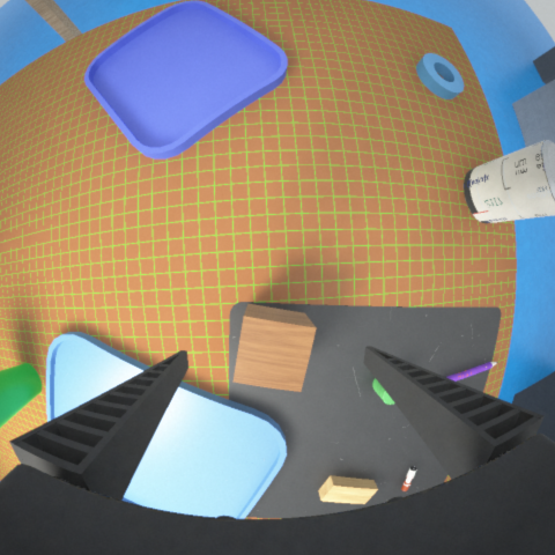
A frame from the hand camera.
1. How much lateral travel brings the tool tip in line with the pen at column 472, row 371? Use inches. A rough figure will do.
10 inches to the right
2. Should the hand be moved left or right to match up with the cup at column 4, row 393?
left
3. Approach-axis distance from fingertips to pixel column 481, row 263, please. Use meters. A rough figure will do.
0.08 meters
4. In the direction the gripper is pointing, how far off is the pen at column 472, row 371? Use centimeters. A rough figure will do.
7 centimeters
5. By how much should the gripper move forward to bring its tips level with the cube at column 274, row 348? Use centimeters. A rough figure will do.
3 centimeters
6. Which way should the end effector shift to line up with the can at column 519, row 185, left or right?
right
